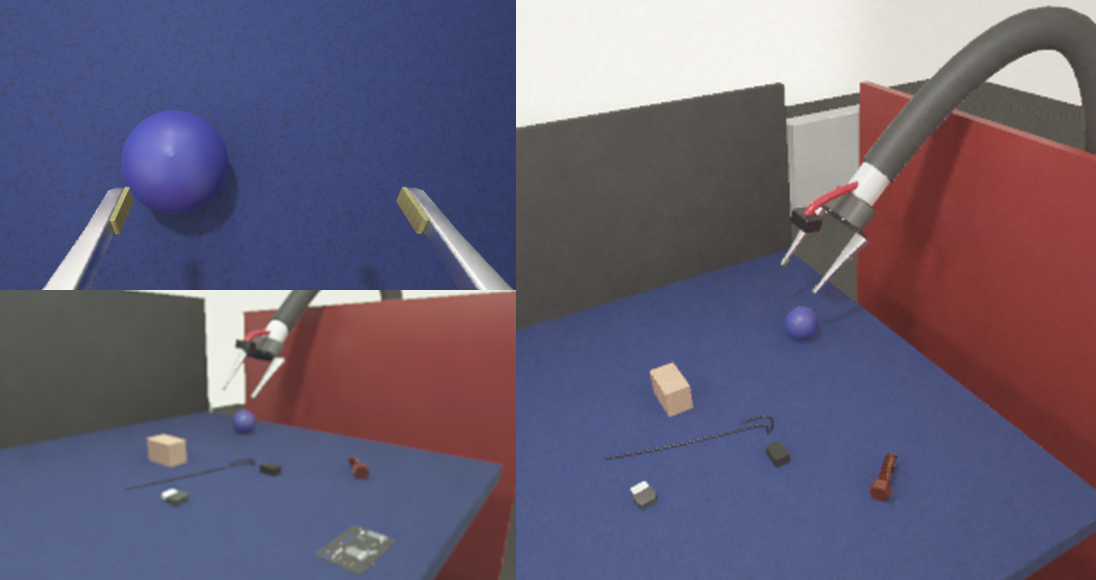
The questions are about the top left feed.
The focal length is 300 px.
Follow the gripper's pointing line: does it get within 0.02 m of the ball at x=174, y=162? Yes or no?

No.

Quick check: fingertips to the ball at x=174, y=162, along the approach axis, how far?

0.035 m.

